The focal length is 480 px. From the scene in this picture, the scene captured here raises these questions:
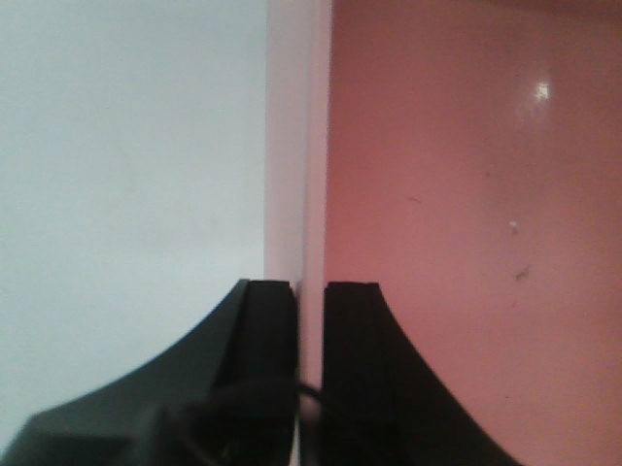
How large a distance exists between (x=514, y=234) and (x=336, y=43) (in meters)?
0.115

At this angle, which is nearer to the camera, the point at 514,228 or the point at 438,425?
the point at 438,425

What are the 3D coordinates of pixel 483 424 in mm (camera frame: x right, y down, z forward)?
(81, 93, 211)

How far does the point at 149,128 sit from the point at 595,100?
0.225 meters

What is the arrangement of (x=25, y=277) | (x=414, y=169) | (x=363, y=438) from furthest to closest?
(x=25, y=277), (x=414, y=169), (x=363, y=438)

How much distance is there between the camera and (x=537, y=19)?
216 mm

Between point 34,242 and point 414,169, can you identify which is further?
point 34,242

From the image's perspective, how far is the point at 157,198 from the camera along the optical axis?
10.69 inches

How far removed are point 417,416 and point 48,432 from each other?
0.047 metres

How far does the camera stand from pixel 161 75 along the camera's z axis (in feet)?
0.879

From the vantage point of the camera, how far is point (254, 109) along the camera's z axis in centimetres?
28.4

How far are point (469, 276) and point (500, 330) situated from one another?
0.093 feet

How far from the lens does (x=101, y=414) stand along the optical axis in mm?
61

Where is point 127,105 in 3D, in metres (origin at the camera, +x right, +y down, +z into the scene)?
(-0.094, -0.059, 0.265)

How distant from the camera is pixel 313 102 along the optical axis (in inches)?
4.39

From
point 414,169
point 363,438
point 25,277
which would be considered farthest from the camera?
point 25,277

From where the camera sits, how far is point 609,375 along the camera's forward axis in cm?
22.4

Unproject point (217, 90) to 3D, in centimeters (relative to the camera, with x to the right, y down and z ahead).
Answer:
(-4.7, -7.0, 27.6)

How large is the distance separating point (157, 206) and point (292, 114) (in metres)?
0.124

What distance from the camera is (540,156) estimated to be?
215mm

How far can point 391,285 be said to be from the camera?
20.8 centimetres

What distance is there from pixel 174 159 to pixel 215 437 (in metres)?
0.223

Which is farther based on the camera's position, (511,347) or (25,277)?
(25,277)
